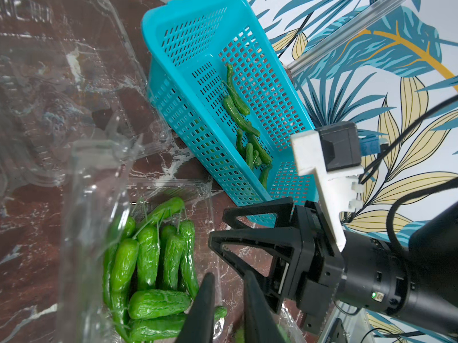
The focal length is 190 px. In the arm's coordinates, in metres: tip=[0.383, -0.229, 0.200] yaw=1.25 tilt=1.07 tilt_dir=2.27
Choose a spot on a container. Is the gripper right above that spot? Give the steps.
Container: at (102, 195)
Where the gripper would land: (130, 266)
Gap right in the picture ≈ -0.030 m
Gap up in the picture ≈ 0.068 m
Picture right, in the arm's axes = (cos(yaw), sin(yaw)) = (cos(1.25), sin(1.25)) = (0.315, 0.949)
Picture up, in the arm's axes = (-sin(yaw), cos(yaw)) = (-0.949, 0.315)
Move = gap right · picture right + gap up · picture up = -0.030 · (0.315, 0.949) + 0.068 · (-0.949, 0.315) = (-0.074, -0.007) m
New position = tip + move = (0.383, -0.229) + (-0.074, -0.007) = (0.309, -0.236) m
Length of the move = √((-0.074)² + (-0.007)²) = 0.074 m
Lined up (within 0.02 m)? 0.074 ≥ 0.02, so no
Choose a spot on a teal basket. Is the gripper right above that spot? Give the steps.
Teal basket: at (201, 35)
Where the gripper would land: (130, 266)
Gap right in the picture ≈ 0.046 m
Gap up in the picture ≈ 0.326 m
Picture right, in the arm's axes = (cos(yaw), sin(yaw)) = (cos(1.25), sin(1.25)) = (0.315, 0.949)
Picture up, in the arm's axes = (-sin(yaw), cos(yaw)) = (-0.949, 0.315)
Move = gap right · picture right + gap up · picture up = 0.046 · (0.315, 0.949) + 0.326 · (-0.949, 0.315) = (-0.295, 0.146) m
New position = tip + move = (0.383, -0.229) + (-0.295, 0.146) = (0.088, -0.083) m
Length of the move = √((-0.295)² + 0.146²) = 0.329 m
Lined up (within 0.02 m)? 0.329 ≥ 0.02, so no
